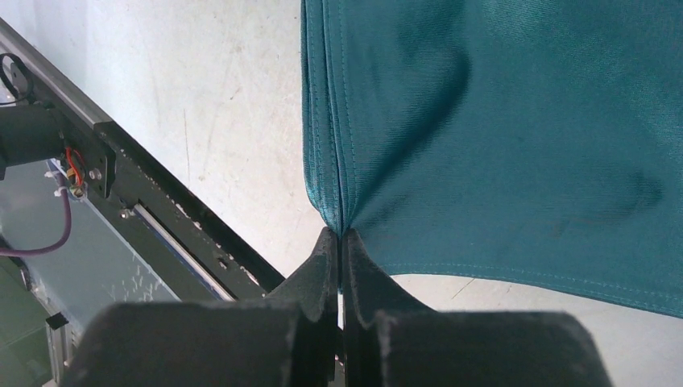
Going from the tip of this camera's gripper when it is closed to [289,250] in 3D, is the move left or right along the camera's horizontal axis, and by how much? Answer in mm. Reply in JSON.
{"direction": "left", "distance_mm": 43}

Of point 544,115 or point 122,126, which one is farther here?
point 122,126

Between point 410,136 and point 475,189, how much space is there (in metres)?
0.044

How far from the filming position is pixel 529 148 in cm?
16.5

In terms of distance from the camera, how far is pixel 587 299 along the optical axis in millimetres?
179

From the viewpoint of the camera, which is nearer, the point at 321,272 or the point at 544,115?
the point at 321,272

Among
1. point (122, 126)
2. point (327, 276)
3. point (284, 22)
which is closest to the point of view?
point (327, 276)

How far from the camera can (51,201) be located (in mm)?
522

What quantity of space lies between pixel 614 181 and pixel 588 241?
0.106ft

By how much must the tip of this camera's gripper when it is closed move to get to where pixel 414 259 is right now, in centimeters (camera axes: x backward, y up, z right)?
(-5.5, -2.2, 4.3)

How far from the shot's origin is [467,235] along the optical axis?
191 mm

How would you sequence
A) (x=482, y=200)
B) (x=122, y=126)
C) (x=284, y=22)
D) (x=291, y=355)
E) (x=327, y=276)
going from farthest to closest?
1. (x=122, y=126)
2. (x=284, y=22)
3. (x=482, y=200)
4. (x=327, y=276)
5. (x=291, y=355)

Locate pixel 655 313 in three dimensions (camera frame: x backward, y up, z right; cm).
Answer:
(-16.6, -5.8, 15.0)

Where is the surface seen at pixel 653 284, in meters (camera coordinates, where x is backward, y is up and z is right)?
(-0.161, -0.042, 0.145)

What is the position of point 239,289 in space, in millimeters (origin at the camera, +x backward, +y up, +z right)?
(-335, -93, -102)

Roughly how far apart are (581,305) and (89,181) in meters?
0.494

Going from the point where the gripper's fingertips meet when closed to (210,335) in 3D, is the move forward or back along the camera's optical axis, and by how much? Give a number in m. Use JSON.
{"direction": "back", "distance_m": 0.118}

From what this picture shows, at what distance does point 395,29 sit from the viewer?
160 mm

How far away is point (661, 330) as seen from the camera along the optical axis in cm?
16.7

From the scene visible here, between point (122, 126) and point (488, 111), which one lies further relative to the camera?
point (122, 126)

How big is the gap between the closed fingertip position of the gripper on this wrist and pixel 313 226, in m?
0.115

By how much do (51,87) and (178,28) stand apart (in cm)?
24.0

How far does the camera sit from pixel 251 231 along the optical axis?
0.301 metres

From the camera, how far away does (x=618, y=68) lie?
14.0 cm

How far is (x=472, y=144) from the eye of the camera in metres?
0.172

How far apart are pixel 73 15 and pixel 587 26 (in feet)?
1.404

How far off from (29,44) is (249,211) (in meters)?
0.368
